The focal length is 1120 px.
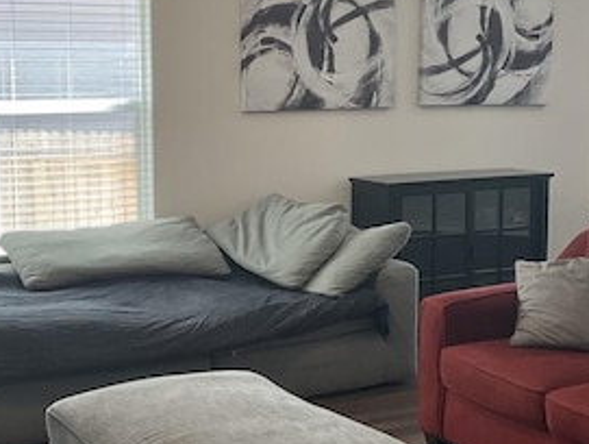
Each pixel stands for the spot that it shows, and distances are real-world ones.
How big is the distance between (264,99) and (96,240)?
131 centimetres

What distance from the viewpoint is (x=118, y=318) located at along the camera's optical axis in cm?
446

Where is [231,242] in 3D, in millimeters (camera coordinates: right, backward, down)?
(-314, -5570, 102)

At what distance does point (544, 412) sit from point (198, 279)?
80.6 inches

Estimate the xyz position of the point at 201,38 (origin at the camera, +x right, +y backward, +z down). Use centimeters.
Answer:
(-48, -578, -95)

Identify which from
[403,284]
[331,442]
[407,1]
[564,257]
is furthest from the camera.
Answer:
[407,1]

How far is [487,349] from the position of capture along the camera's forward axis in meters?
4.00

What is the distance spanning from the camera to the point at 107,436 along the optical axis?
3.09m

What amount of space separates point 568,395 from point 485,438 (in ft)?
1.55

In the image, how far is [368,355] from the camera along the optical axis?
16.6ft

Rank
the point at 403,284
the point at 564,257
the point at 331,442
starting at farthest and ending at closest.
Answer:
the point at 403,284 > the point at 564,257 > the point at 331,442

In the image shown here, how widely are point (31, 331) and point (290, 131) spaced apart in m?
2.28

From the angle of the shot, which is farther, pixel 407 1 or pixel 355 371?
pixel 407 1

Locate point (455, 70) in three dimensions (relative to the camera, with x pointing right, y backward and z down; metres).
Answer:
(0.94, -6.63, -0.89)

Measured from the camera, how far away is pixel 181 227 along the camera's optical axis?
5453 mm

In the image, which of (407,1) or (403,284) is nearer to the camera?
(403,284)

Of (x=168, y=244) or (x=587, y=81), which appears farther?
(x=587, y=81)

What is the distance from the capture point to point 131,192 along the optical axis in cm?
573

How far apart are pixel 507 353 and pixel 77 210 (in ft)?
8.26

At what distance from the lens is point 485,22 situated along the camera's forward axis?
6714mm

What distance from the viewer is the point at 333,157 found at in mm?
6284

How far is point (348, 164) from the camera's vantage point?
20.8ft

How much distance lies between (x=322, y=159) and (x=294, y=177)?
207mm
